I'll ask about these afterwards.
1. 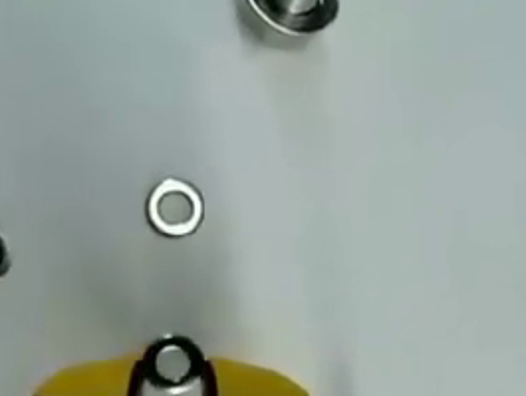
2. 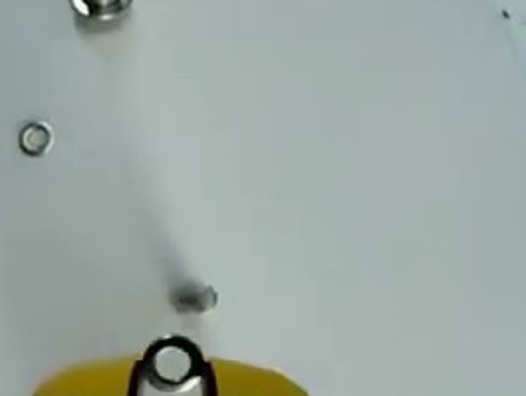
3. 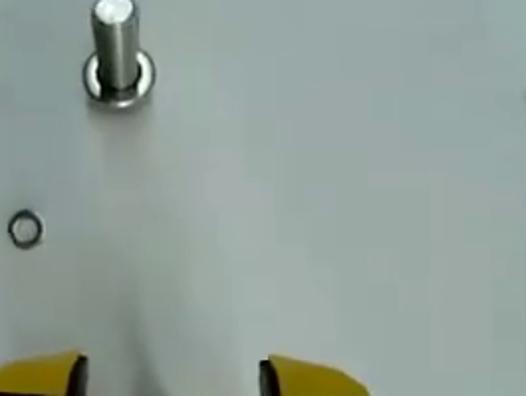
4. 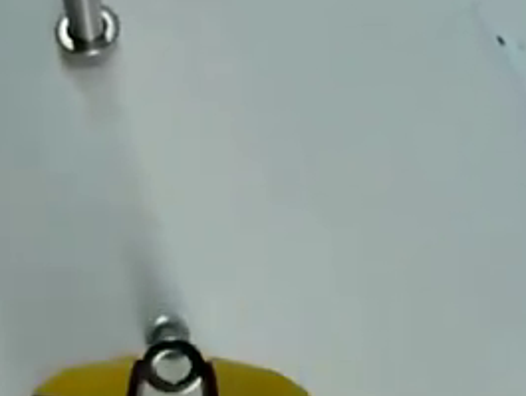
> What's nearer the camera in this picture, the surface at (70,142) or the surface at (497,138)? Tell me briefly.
Going with the surface at (70,142).
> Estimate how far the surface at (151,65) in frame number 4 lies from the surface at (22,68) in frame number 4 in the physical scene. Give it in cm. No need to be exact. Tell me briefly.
I'd say 7 centimetres.
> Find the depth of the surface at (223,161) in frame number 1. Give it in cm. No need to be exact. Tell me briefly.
14 centimetres, roughly.
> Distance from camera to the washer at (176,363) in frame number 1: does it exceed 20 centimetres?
no
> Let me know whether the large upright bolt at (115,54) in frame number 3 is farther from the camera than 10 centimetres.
yes
